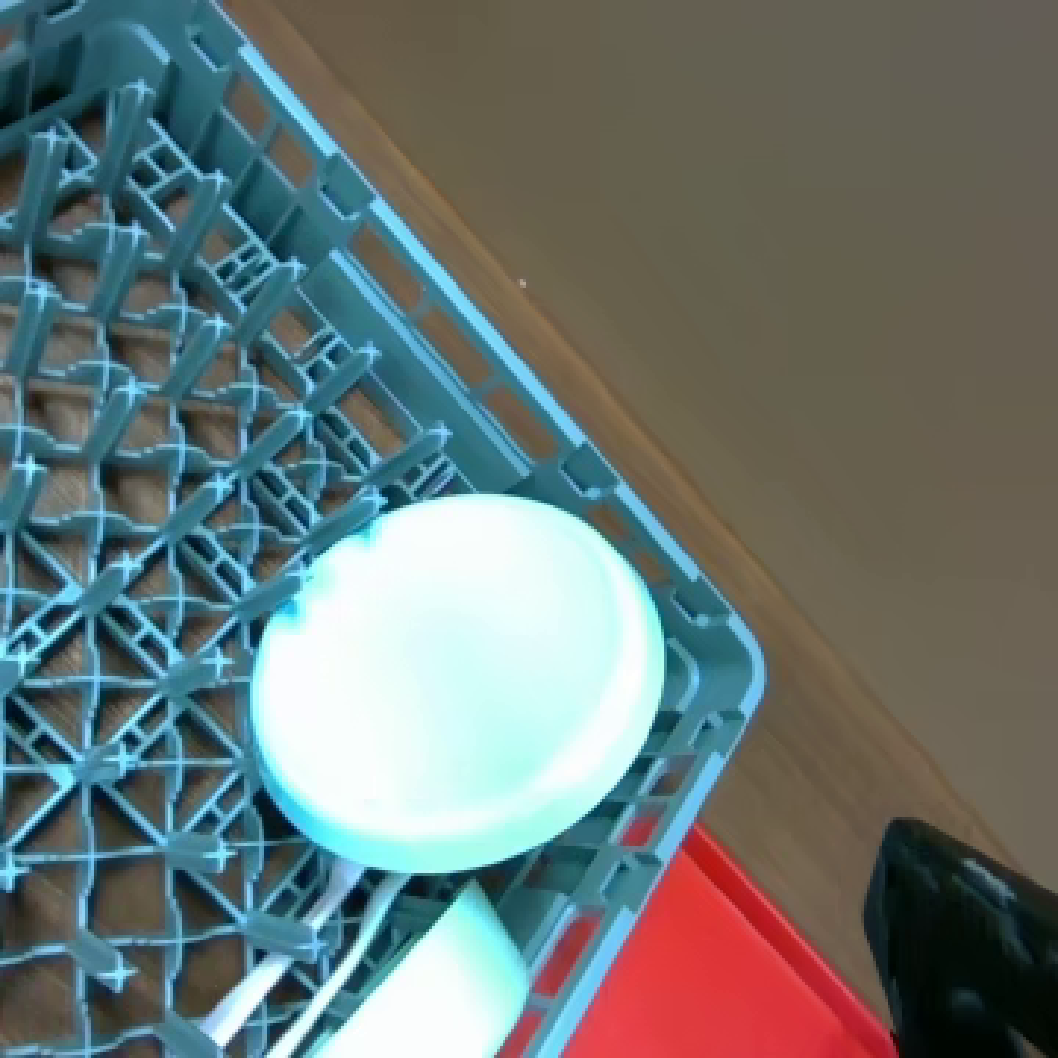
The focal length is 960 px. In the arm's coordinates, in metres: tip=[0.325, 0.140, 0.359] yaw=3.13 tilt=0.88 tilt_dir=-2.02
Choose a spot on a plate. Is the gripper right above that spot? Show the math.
Plate: at (456, 683)
Where the gripper would land: (18, 844)
Error right in the picture ≈ 0.145 m
Error up in the picture ≈ 0.063 m
Picture right, in the arm's axes = (cos(yaw), sin(yaw)) = (cos(3.13), sin(3.13)) = (-1.000, 0.012)
Picture up, in the arm's axes = (-sin(yaw), cos(yaw)) = (-0.012, -1.000)
Move = error right × picture right + error up × picture up = 0.145 × (-1.000, 0.012) + 0.063 × (-0.012, -1.000) = (-0.146, -0.061) m
Goal = tip + move = (0.325, 0.140) + (-0.146, -0.061) = (0.179, 0.079) m
Length of the move = √((-0.146)² + (-0.061)²) = 0.158 m
Lined up (within 0.02 m)? 0.158 ≥ 0.02, so no
